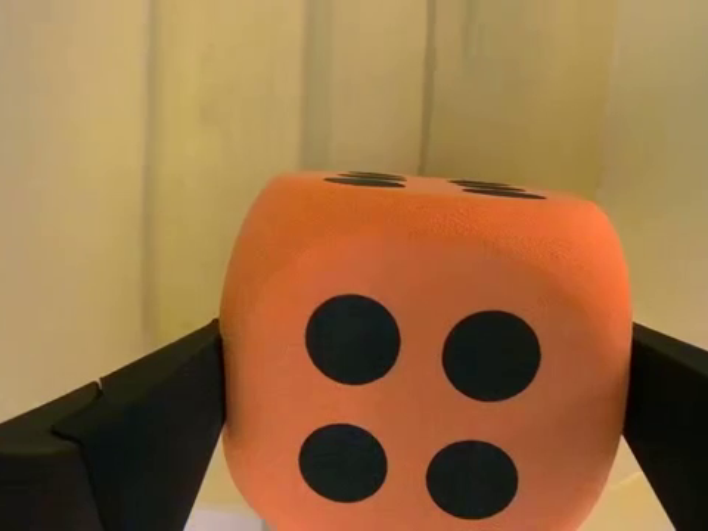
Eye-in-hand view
Right now, the orange-red die is 2.7 cm from the gripper tips.
